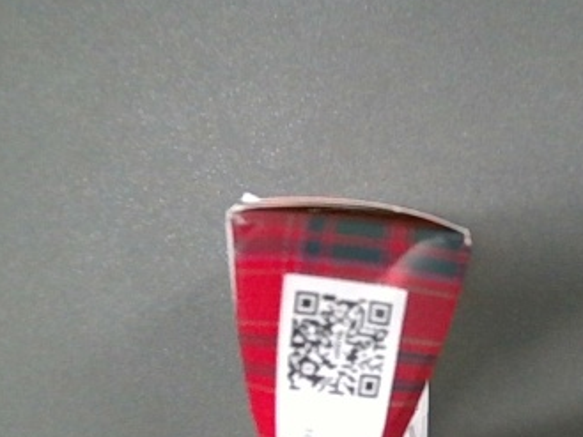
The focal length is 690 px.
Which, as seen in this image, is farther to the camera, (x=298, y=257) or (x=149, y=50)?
(x=149, y=50)

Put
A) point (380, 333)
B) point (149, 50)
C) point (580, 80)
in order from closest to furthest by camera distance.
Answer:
point (380, 333), point (580, 80), point (149, 50)

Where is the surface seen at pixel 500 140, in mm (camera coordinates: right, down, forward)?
(62, -23, 200)

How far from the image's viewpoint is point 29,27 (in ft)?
0.732

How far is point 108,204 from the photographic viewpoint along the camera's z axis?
22.0 centimetres

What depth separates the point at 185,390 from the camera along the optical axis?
0.216 m

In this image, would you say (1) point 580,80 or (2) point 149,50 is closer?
(1) point 580,80

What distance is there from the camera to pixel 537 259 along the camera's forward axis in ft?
0.651

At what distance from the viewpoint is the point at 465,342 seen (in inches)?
7.94

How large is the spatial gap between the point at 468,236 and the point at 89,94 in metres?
0.121

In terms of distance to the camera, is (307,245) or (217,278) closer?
(307,245)

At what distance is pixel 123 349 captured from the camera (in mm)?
219

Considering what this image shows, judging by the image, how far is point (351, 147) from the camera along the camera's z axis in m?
0.207

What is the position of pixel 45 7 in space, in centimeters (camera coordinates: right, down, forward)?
(-7.1, -6.1, 22.2)

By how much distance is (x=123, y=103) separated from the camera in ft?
0.717

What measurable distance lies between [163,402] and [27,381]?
0.144ft

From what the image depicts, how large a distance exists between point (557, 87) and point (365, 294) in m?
0.120

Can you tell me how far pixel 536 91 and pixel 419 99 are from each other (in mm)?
34

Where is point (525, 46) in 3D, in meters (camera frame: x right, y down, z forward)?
(0.068, -0.050, 0.199)

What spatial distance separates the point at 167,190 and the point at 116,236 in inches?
0.85

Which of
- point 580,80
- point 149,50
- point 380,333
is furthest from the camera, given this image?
point 149,50

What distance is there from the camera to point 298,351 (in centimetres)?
11.1

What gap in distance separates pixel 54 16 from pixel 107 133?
3.7cm
